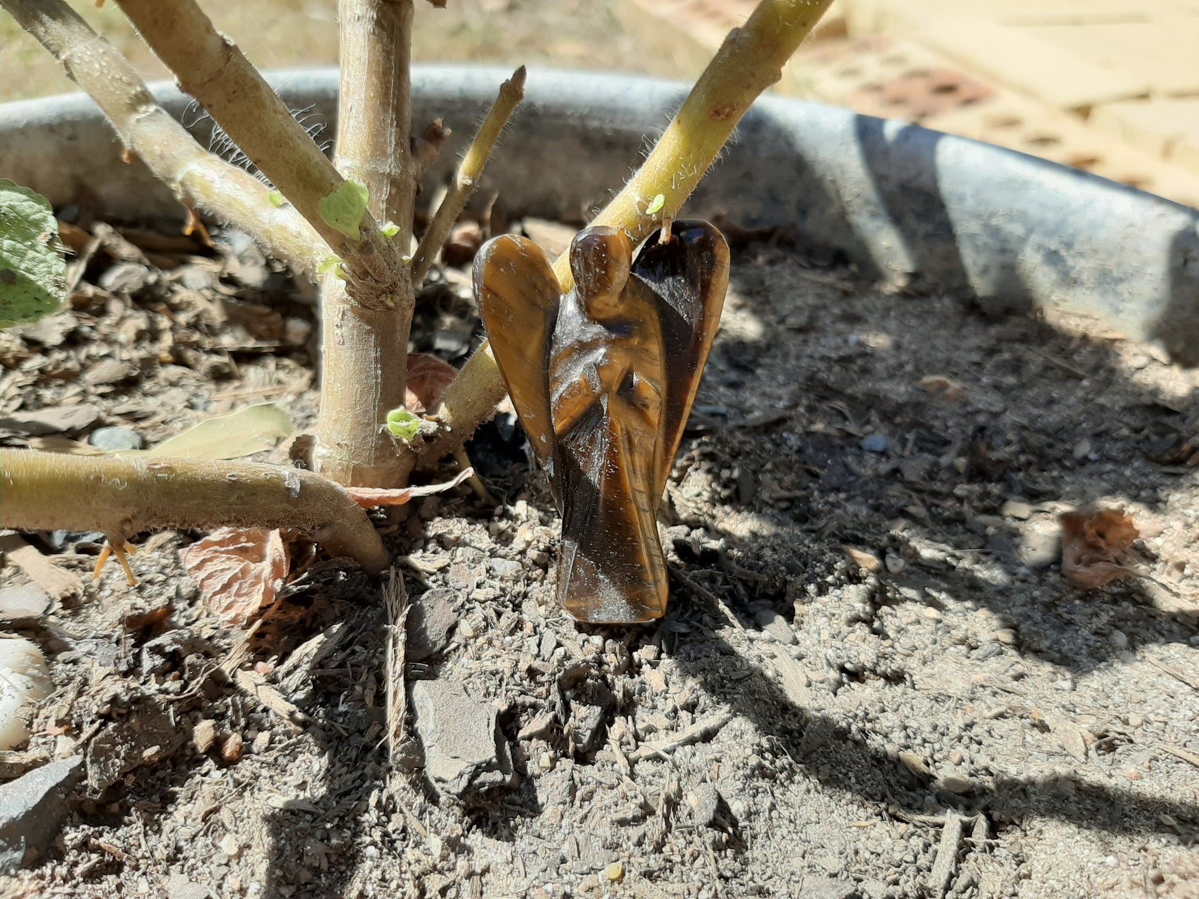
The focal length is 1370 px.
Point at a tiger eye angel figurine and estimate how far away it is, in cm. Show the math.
Position in the image: (605, 390)
Endpoints: (605, 228), (608, 620)
Size in the image = sqrt((608 - 605)**2 + (620 - 228)**2) = 392 px
True size ~ 4.9 cm
Distance from the camera = focal length * true size / size in the image = 1370 * 4.9 / 392 = 17.1 cm
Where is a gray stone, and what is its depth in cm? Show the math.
Position in the image: (459, 740)
Endpoints: (425, 681), (488, 788)
Size in the image = sqrt((488 - 425)**2 + (788 - 681)**2) = 124 px
True size ~ 1.5 cm
Distance from the camera = focal length * true size / size in the image = 1370 * 1.5 / 124 = 16.6 cm
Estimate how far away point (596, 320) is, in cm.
17.0
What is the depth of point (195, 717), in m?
0.17
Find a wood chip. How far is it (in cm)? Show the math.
Position in the image: (270, 697)
Endpoints: (234, 671), (304, 724)
Size in the image = sqrt((304 - 234)**2 + (724 - 671)**2) = 88 px
True size ~ 1.1 cm
Distance from the camera = focal length * true size / size in the image = 1370 * 1.1 / 88 = 17.1 cm
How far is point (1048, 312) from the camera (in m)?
0.25
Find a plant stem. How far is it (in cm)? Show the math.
Position in the image: (468, 174)
Endpoints: (413, 282), (523, 66)
Size in the image = sqrt((523 - 413)**2 + (282 - 66)**2) = 242 px
True size ~ 3.5 cm
Distance from the camera = focal length * true size / size in the image = 1370 * 3.5 / 242 = 19.8 cm
